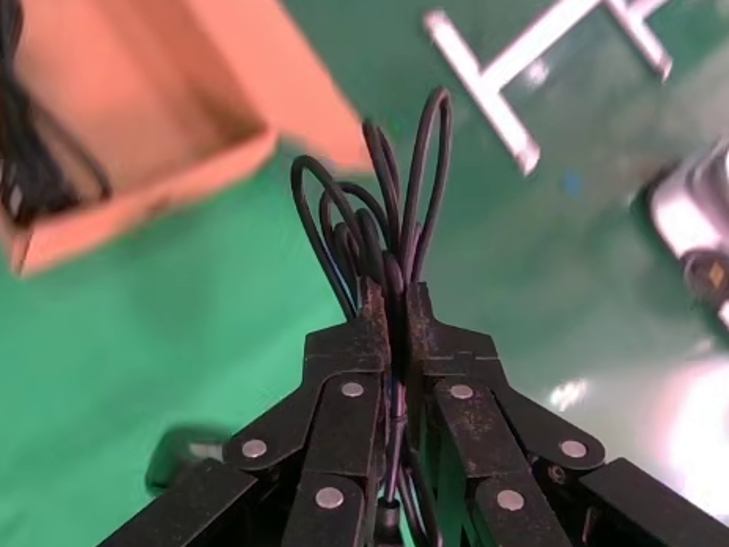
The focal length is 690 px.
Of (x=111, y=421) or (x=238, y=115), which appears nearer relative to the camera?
(x=111, y=421)

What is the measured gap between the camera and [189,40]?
1.618ft

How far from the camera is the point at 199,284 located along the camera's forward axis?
0.47 m

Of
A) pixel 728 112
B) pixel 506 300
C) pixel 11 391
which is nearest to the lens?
pixel 11 391

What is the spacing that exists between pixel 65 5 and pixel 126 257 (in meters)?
0.19

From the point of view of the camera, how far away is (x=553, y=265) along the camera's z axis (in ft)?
2.40

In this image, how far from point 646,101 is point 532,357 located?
0.56 meters

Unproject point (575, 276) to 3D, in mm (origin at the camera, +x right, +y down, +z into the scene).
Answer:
(226, 4, 743)

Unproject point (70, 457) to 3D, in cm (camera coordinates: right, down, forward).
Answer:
(-16.6, 10.4, 38.0)

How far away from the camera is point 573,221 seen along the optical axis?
0.79 m

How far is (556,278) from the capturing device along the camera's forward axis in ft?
2.37

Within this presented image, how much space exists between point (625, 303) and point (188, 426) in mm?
538

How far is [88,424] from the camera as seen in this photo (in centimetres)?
39.3

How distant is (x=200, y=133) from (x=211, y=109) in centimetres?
2.2

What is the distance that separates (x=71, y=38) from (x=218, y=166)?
14.2 centimetres

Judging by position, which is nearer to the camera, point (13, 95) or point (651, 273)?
point (13, 95)

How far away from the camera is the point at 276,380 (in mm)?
471

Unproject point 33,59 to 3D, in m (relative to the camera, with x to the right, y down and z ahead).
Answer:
(-0.218, -0.141, 0.449)

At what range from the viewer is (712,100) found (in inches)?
45.75

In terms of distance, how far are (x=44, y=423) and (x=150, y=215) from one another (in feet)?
0.47

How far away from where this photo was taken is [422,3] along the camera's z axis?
79.9cm

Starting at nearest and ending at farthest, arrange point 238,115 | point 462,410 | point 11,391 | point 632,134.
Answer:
point 462,410 < point 11,391 < point 238,115 < point 632,134
